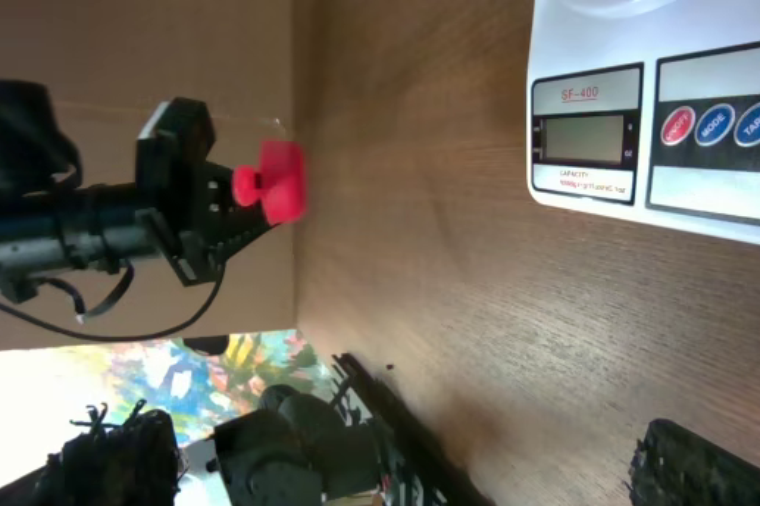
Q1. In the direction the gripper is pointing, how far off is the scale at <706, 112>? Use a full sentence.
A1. The scale at <706, 112> lies ahead of the gripper tips, along the gripper axis, by 10.0 centimetres.

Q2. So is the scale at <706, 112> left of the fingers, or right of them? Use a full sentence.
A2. The lateral correction needed for the scale at <706, 112> is to the right.

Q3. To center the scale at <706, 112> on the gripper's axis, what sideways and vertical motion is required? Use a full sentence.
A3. The sideways and vertical offset from the gripper's axis to the scale at <706, 112> is 10.1 centimetres to the right and 5.1 centimetres up.

